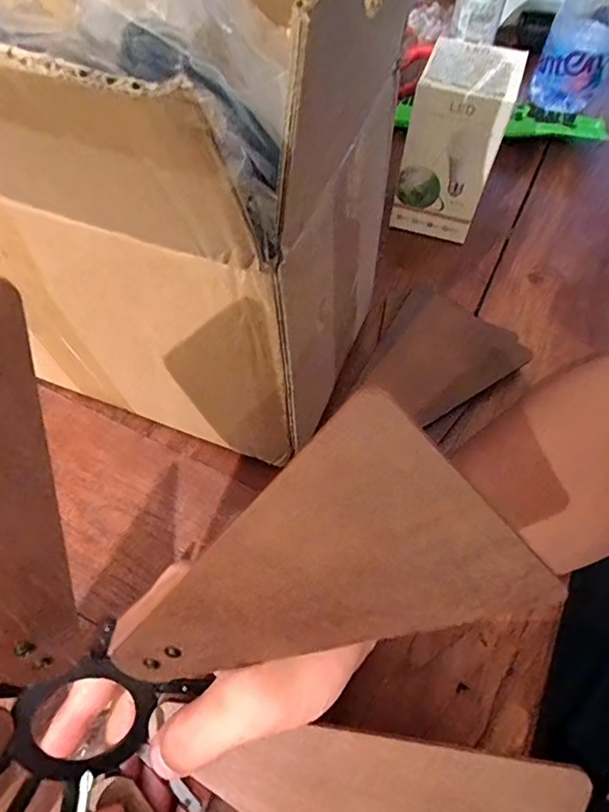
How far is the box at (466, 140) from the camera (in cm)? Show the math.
Opposite edges: (480, 44), (427, 236)
Actual size ~ 15.6 cm
Apparent size = sqrt((480 - 427)**2 + (236 - 44)**2) = 199 px
Focal length ~ 510 px
Distance = focal length * actual size / apparent size = 510 * 15.6 / 199 = 40.0 cm
